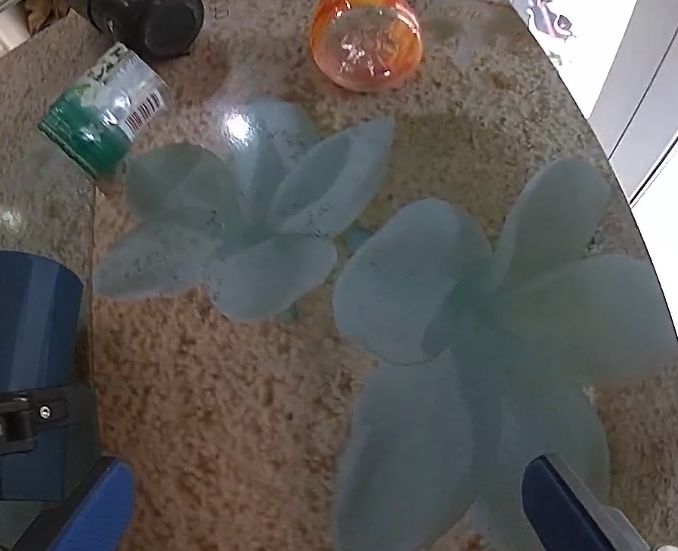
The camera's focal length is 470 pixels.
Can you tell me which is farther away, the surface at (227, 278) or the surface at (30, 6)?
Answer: The surface at (30, 6).
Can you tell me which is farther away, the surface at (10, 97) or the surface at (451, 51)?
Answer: The surface at (10, 97).
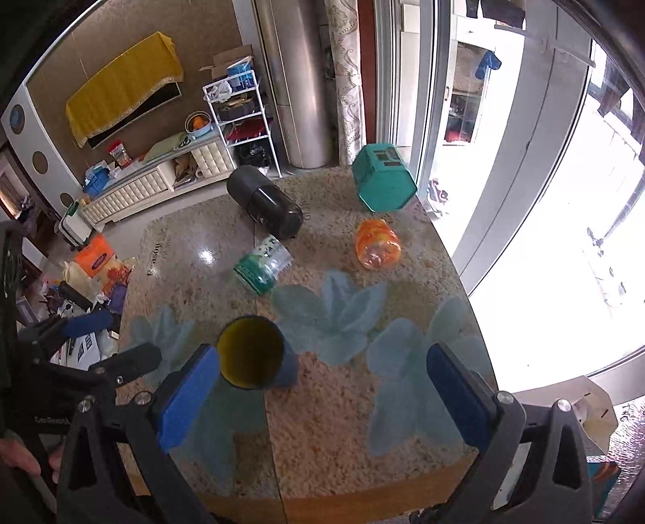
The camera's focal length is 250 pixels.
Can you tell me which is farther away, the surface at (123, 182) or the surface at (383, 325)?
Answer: The surface at (123, 182).
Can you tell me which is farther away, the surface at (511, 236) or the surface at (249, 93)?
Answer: The surface at (249, 93).
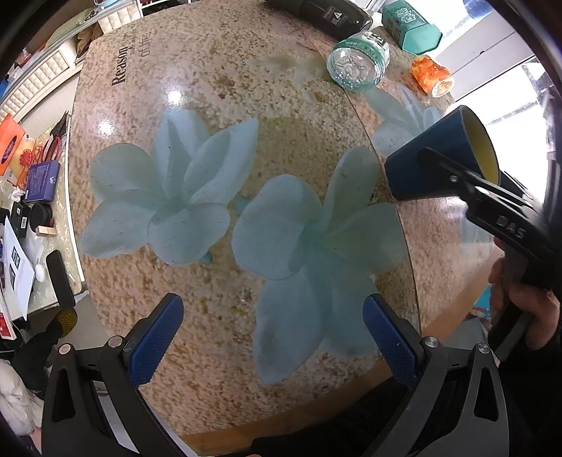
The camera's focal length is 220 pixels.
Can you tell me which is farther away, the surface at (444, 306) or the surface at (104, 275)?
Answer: The surface at (444, 306).
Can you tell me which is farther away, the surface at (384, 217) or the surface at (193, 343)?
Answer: The surface at (384, 217).
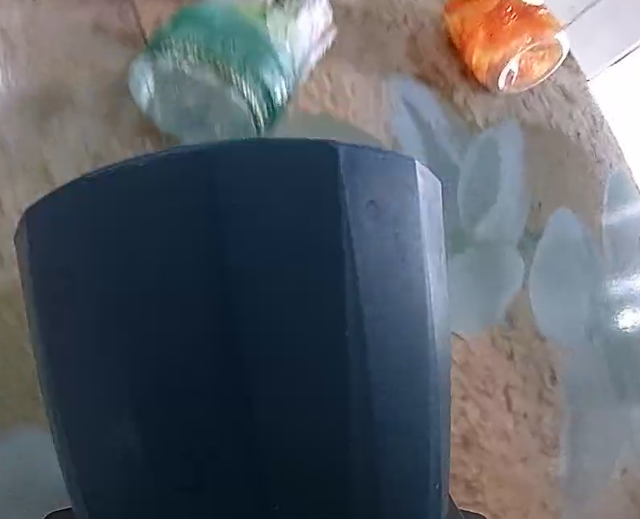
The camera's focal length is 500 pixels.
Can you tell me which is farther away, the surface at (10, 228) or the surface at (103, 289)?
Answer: The surface at (10, 228).
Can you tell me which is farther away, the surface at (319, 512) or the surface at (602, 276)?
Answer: The surface at (602, 276).
